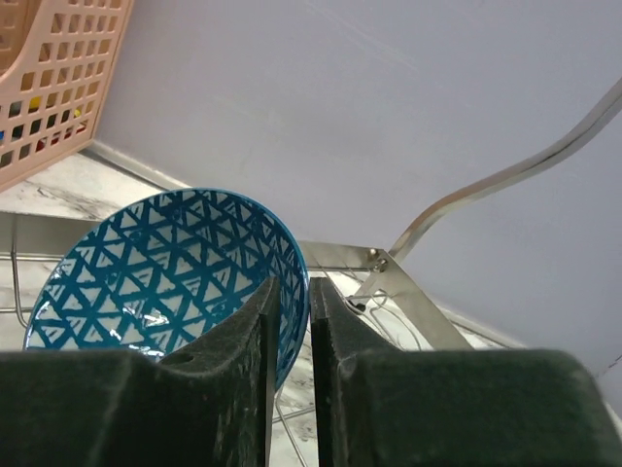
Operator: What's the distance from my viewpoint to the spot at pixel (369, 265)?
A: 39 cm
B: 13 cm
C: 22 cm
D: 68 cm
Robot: A
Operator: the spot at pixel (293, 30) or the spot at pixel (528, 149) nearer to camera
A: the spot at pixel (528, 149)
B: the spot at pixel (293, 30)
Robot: B
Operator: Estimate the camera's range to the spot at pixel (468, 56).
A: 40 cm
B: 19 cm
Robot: A
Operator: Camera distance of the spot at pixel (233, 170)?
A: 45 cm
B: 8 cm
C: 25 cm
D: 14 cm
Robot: A
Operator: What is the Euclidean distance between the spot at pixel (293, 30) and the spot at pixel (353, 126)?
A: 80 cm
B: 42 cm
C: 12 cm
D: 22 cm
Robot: C
